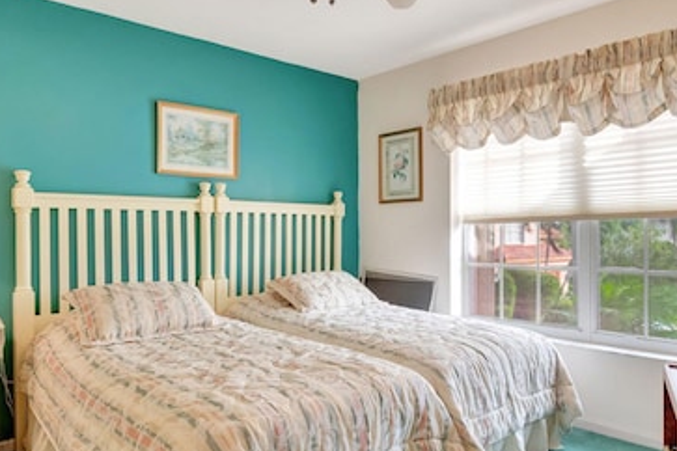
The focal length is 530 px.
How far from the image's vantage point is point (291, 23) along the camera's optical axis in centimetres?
338

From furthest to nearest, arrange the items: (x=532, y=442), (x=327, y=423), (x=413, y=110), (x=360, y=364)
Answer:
(x=413, y=110) → (x=532, y=442) → (x=360, y=364) → (x=327, y=423)

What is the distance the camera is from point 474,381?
228cm

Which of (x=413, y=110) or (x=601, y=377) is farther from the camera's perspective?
(x=413, y=110)

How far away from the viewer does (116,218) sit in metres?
3.36

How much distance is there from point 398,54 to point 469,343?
2.33 meters

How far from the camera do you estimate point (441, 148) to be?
3.79 meters

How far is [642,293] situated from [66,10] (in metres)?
3.66

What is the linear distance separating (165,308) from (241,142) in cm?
145

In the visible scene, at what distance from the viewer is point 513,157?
11.3ft

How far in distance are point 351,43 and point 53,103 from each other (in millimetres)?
1858

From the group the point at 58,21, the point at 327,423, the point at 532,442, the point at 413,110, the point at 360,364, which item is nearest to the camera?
the point at 327,423

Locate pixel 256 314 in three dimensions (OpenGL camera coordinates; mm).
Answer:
(-499, -560, -3406)

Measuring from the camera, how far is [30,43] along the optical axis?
3131 millimetres

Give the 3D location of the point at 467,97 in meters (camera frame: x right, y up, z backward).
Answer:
(0.89, 0.87, -3.56)

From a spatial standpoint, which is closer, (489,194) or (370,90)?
(489,194)

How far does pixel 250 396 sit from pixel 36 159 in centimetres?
215

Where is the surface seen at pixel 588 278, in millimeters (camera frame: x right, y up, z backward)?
(1509, -321, -3051)

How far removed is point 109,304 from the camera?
110 inches

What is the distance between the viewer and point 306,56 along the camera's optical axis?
403 cm

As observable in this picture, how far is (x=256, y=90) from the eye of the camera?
13.1ft

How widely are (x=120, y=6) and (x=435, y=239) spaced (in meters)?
2.47

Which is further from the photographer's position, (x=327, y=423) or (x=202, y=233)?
(x=202, y=233)
